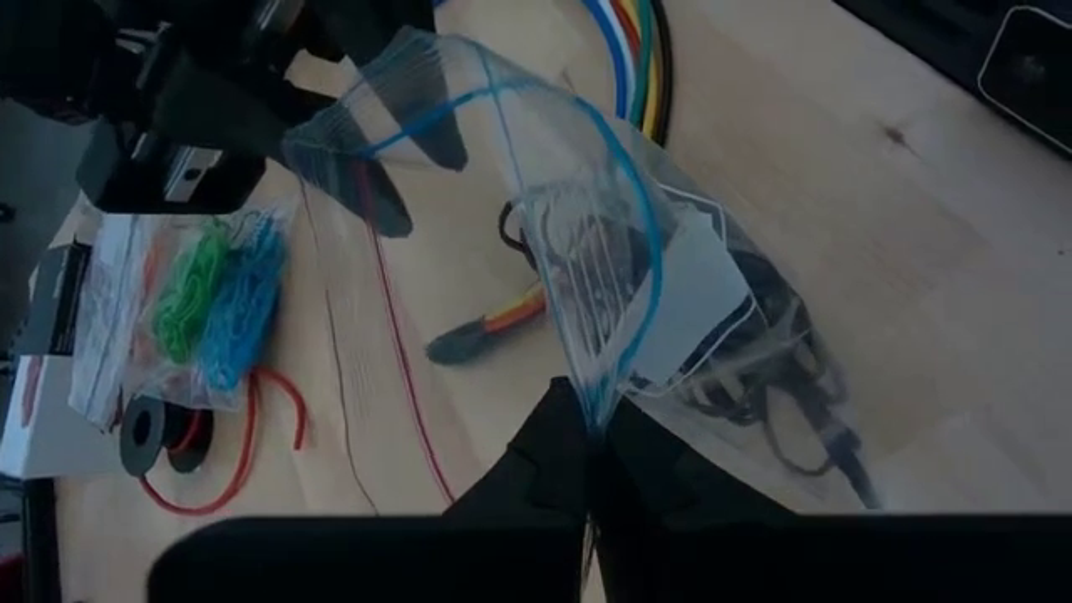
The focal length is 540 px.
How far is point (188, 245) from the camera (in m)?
0.367
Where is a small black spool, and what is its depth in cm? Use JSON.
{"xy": [158, 421], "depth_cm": 38.3}
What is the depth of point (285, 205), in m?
0.400
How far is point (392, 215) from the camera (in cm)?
15.9
